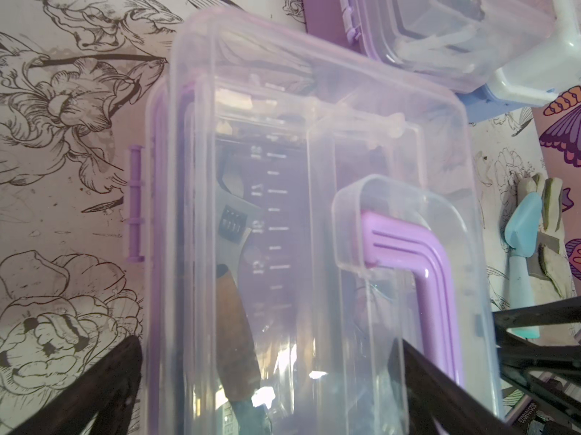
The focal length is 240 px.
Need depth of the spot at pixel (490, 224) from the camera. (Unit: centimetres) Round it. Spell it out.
thirty-nine centimetres

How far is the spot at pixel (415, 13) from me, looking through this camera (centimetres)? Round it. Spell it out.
seventeen centimetres

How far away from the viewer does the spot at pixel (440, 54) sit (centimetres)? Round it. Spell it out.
twenty centimetres

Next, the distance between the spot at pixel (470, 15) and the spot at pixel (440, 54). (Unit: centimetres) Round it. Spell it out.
three centimetres

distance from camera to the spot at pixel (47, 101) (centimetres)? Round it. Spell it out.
fourteen centimetres

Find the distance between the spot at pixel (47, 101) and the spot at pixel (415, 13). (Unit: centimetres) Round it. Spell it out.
twenty-four centimetres

